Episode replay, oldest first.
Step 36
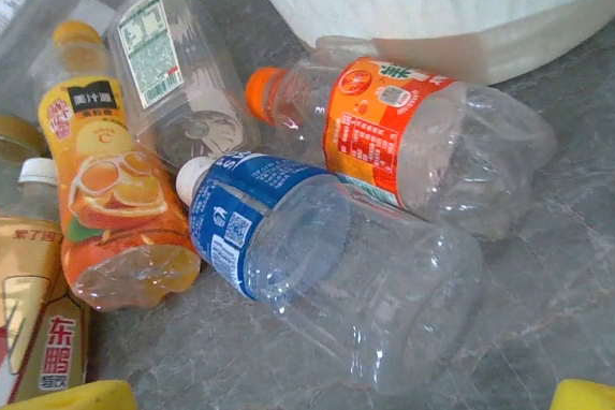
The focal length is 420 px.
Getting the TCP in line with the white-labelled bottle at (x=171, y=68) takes 87 mm to the left and 59 mm up.
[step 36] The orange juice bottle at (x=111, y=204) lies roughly 166 mm from the fingertips.
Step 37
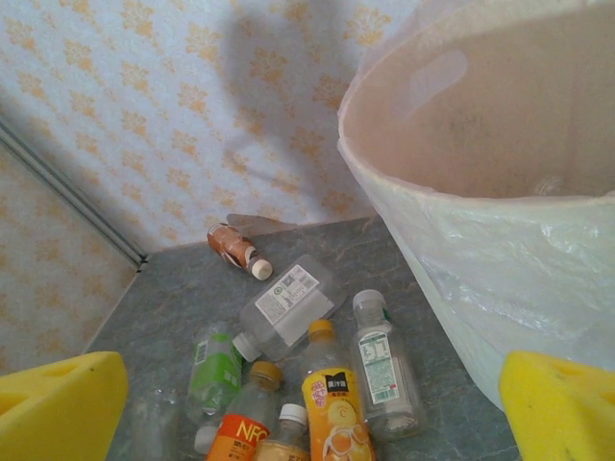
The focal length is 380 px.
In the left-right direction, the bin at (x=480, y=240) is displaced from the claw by 66 mm to the right.
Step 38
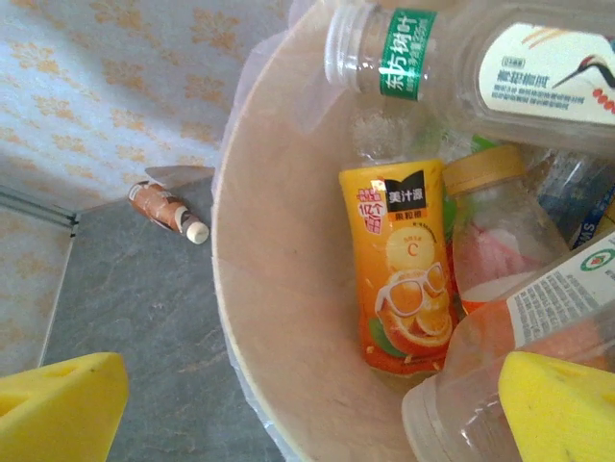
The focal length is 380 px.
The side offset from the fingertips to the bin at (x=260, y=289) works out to 26 mm to the left.
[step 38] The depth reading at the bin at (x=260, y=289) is 185 mm.
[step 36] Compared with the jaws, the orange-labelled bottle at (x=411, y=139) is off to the right.
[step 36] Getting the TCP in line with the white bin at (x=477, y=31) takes 54 mm to the right and 75 mm up.
